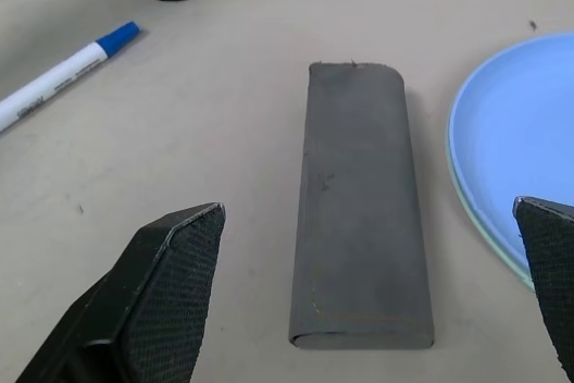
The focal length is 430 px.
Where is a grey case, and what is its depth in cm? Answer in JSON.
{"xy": [360, 295], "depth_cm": 18.3}
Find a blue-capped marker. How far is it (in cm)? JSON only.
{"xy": [16, 106], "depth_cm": 28.1}
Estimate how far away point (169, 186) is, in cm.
25.1
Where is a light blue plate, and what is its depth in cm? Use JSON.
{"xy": [568, 119], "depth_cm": 24.8}
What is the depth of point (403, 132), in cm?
23.6
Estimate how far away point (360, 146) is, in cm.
23.1
